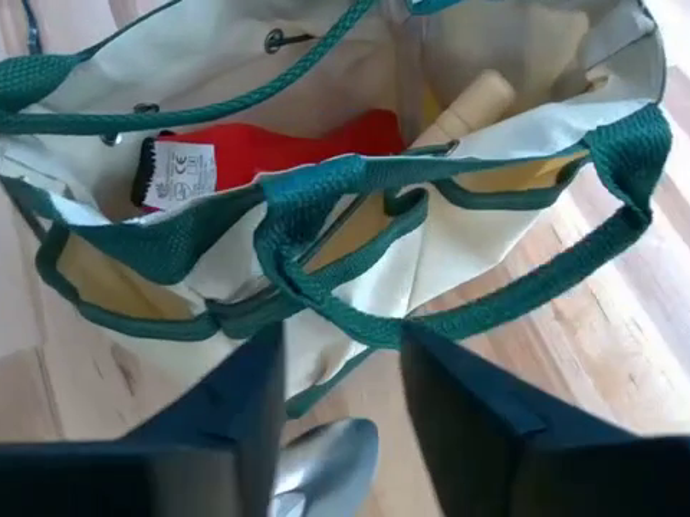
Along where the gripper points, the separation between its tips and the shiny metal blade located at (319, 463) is 8 cm.
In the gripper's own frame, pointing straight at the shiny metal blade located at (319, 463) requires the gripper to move down.
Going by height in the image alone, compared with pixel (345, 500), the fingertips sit higher.
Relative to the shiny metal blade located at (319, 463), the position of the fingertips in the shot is higher.
